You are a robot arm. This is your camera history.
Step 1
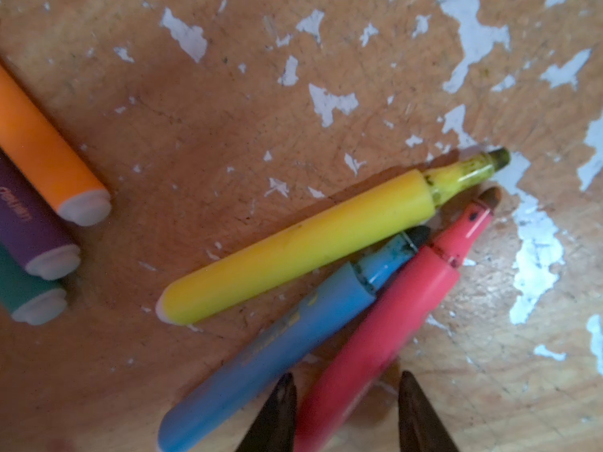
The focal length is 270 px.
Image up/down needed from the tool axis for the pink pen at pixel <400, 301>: up
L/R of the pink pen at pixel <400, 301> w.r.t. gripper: right
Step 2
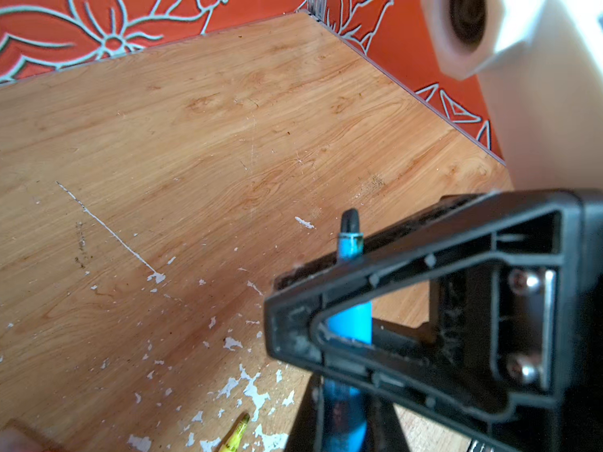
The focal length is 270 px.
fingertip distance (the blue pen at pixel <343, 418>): 12 millimeters
